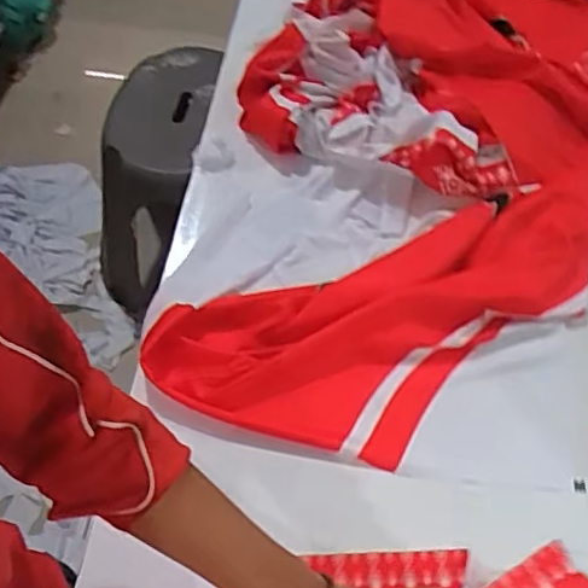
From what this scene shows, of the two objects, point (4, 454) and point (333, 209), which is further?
point (333, 209)

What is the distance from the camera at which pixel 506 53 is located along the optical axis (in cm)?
85.4

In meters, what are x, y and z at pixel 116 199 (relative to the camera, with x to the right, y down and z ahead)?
(-0.379, -0.199, 1.520)

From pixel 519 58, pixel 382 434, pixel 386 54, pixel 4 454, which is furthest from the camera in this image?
pixel 386 54

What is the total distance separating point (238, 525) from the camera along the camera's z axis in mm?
516

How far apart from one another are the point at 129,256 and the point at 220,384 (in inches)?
36.62

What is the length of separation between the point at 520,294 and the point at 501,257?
0.043 meters

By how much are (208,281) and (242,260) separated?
0.154 ft

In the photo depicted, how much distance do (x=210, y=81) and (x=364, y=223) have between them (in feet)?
2.750

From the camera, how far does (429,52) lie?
3.040 feet

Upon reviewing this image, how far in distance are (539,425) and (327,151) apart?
39.7 centimetres

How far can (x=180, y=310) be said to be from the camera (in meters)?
0.749

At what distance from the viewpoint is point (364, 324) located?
2.418 feet

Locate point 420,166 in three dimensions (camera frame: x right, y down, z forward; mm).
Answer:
(146, -146, 835)

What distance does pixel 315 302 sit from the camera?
74.0 centimetres

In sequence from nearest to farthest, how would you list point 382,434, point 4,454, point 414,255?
point 4,454
point 382,434
point 414,255

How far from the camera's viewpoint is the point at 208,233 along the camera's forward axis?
0.864 meters

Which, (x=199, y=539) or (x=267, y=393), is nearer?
(x=199, y=539)

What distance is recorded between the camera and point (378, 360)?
73.0 cm

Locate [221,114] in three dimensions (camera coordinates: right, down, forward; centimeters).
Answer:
(-9.4, -23.1, 93.1)

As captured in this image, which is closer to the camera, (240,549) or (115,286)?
(240,549)

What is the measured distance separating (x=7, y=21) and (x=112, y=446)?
2.195 metres

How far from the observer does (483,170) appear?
0.819 metres
